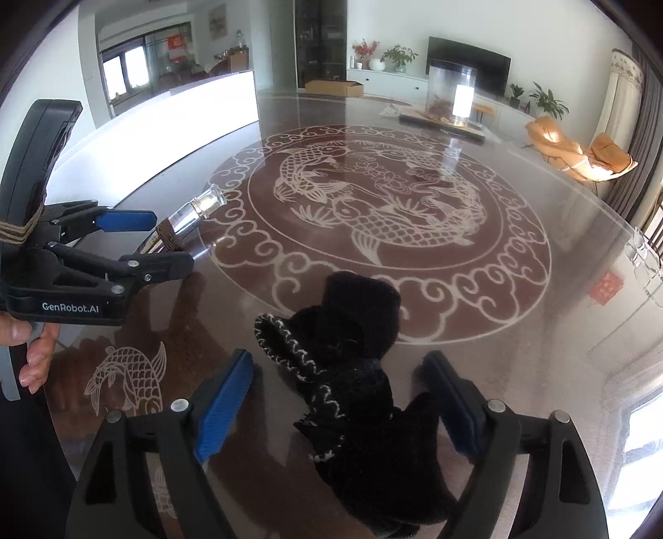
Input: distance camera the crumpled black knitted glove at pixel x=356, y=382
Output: 0.076 meters
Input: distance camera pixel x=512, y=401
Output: 0.104 meters
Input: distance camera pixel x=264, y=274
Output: 0.157 meters
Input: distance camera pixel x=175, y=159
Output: 0.282 meters
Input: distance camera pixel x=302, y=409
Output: 0.108 meters
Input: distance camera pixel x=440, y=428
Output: 0.100 meters
